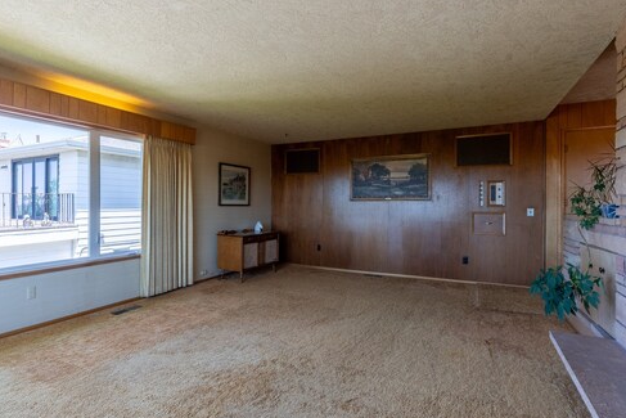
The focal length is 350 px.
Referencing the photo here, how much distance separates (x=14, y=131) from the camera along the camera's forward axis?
10.6 ft

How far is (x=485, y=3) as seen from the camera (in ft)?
7.33

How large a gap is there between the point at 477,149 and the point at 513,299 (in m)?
2.31

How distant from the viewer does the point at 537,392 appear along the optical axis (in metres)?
2.47

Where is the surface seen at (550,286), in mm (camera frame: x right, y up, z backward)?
(2193, -715, -3523)

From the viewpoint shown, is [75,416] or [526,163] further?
[526,163]

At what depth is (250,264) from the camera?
5663mm

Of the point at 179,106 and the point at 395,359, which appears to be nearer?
the point at 395,359

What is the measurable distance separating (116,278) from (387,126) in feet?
14.7

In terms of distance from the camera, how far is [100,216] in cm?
396

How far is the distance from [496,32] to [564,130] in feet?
11.5

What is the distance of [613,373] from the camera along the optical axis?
7.34ft

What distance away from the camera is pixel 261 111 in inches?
183

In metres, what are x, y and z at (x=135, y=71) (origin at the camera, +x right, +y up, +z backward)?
(-1.69, 1.31, -3.14)

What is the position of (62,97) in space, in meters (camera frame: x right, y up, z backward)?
(-2.57, 1.15, -3.32)

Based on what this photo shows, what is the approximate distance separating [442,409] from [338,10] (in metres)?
2.55

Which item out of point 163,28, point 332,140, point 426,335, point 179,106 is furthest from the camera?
point 332,140

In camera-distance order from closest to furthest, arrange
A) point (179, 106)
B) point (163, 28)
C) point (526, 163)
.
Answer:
point (163, 28) → point (179, 106) → point (526, 163)

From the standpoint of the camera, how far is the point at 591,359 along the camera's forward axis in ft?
7.89

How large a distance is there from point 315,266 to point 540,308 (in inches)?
142

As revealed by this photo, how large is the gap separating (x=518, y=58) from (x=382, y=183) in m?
3.37

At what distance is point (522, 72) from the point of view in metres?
3.47

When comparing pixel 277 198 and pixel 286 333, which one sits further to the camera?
pixel 277 198
